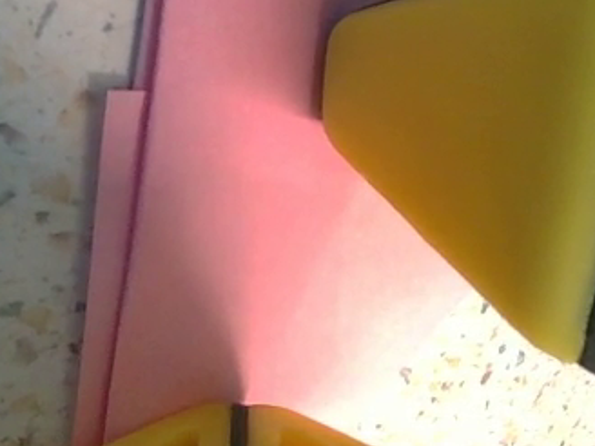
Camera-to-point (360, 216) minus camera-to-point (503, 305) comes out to 31 mm.
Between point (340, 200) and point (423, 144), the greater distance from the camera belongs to point (340, 200).
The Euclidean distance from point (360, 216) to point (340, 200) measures 5 mm.
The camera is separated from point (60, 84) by 66 mm.
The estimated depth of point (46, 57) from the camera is 64 mm.
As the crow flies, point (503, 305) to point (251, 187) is 32 mm.
